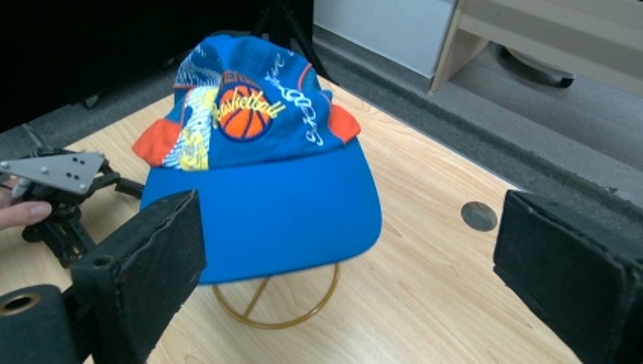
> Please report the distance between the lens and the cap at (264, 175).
0.19 meters
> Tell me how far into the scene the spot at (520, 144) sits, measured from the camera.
1.38 meters
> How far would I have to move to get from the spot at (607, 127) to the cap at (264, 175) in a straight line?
1.83 meters
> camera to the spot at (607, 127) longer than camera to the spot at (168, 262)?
Yes
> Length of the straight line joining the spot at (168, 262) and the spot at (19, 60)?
1.59 meters
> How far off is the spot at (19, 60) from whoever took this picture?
1.18 meters
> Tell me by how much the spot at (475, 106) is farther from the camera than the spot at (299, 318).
1.16 meters
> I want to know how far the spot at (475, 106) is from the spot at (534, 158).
0.35 meters
